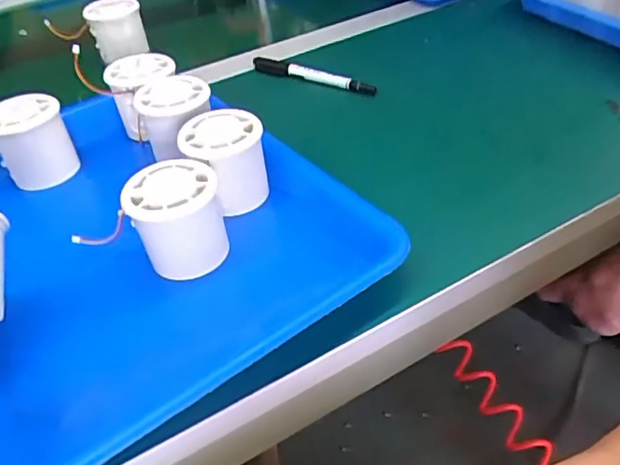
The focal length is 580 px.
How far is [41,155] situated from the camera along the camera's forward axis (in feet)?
1.479

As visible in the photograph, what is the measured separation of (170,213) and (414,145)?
0.352 metres

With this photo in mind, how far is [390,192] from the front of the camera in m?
0.635

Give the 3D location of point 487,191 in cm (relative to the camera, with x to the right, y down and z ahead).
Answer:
(20.0, -4.6, 63.8)

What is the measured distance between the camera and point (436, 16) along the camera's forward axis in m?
0.636

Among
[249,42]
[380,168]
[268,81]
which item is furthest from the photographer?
[249,42]

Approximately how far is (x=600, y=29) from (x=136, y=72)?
16.67 inches

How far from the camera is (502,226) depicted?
0.653 metres

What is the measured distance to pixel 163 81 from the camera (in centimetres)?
45.9

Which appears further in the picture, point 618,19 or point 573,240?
point 618,19

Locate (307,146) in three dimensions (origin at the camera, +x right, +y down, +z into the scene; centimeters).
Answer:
(-0.2, -9.3, 62.5)

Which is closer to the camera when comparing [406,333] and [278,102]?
[406,333]

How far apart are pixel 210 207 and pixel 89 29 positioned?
37.4 cm

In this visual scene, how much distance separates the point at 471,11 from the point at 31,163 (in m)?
0.472

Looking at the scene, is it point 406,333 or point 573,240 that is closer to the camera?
point 406,333

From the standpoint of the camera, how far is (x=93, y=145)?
1.630ft

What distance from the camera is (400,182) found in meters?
0.630

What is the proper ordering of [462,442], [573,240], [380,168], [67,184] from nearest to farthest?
[573,240] → [67,184] → [380,168] → [462,442]

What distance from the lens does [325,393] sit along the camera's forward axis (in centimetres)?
33.6

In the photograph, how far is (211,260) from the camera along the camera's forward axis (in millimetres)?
371

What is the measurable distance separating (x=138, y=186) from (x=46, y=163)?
141 millimetres

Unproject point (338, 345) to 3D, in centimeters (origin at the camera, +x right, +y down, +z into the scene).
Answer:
(1.6, 6.3, 31.9)

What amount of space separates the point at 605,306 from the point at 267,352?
0.842 m
